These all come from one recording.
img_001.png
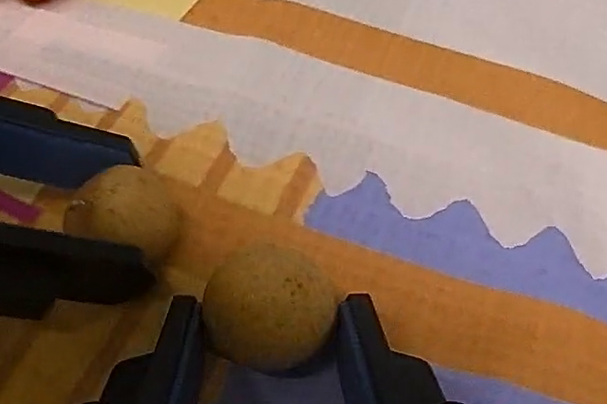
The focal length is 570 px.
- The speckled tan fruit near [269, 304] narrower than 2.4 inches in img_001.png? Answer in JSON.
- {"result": true}
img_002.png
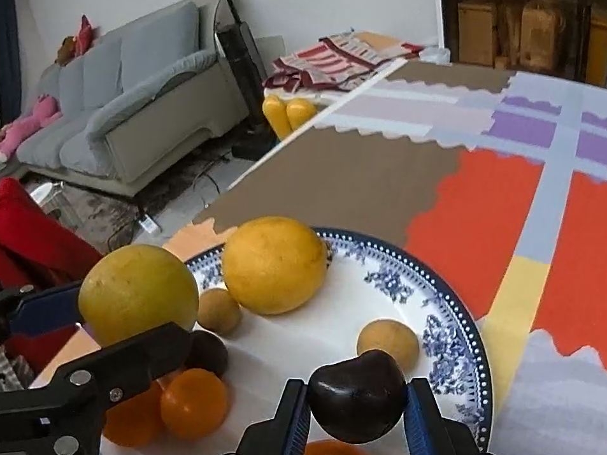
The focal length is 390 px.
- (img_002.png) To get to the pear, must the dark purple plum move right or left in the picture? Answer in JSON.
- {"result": "left"}
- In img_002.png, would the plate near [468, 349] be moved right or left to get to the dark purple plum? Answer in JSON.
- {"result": "left"}
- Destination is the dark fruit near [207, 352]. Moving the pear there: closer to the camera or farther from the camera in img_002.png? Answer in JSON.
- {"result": "farther"}
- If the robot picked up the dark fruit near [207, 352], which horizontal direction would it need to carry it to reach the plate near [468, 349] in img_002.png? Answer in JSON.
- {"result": "right"}
